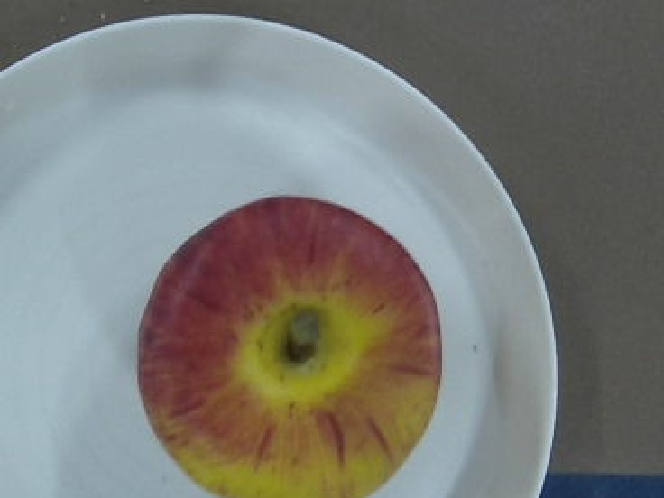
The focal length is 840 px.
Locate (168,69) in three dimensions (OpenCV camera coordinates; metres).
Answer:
(-0.043, -0.048, 0.219)

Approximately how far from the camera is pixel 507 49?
0.794 feet

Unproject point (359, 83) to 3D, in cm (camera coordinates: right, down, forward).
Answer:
(0.7, -4.4, 22.3)

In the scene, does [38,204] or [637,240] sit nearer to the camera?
[38,204]

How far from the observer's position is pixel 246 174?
227 mm

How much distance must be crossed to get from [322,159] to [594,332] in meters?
0.091

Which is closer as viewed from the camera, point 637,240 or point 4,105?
point 4,105

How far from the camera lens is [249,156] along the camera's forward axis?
0.227m

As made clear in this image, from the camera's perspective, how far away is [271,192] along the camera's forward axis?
0.746ft

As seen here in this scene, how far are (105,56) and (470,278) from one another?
0.114 m

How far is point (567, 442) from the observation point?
0.785 feet

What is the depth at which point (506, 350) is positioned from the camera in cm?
23.0

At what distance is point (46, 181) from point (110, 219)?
0.066ft

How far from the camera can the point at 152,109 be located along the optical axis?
0.223 meters

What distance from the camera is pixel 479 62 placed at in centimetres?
24.1

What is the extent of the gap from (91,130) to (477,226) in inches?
4.22

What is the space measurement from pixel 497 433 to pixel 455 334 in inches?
1.13

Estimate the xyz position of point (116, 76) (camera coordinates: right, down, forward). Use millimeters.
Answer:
(-57, -45, 217)

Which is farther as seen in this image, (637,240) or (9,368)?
(637,240)

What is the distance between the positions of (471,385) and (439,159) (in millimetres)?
62

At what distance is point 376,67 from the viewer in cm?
22.1
